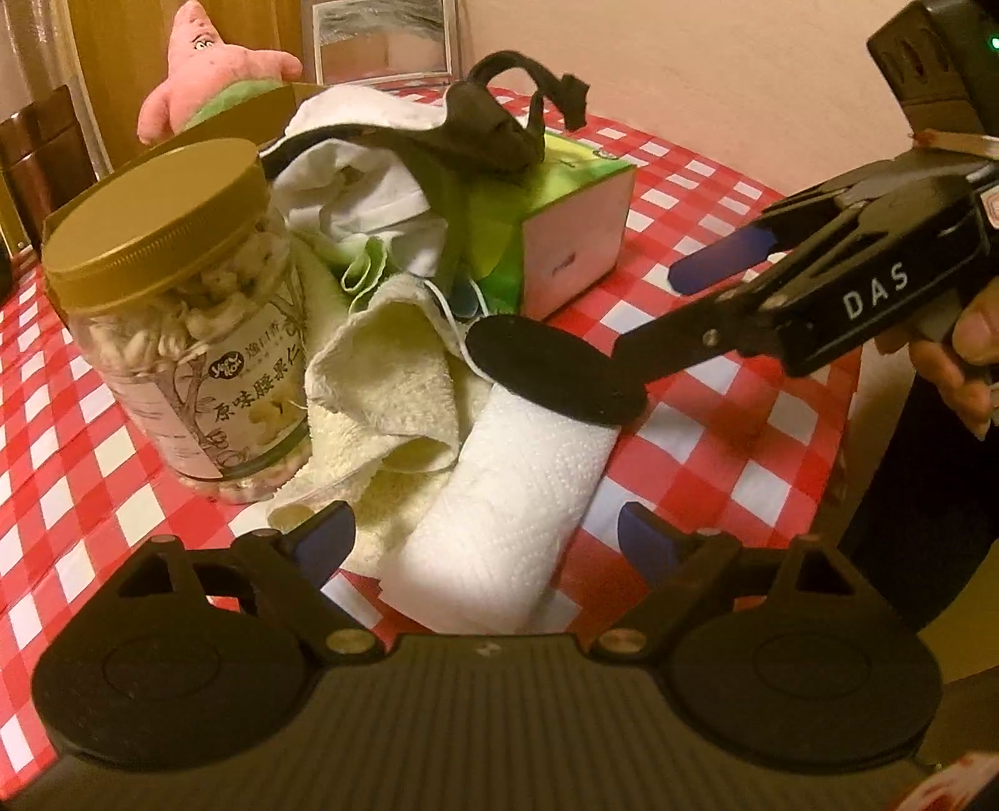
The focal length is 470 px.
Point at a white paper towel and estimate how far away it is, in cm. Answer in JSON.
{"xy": [480, 559], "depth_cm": 15.1}
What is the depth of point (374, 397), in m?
0.166
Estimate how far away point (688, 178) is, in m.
0.386
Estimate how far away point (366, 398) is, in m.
0.162
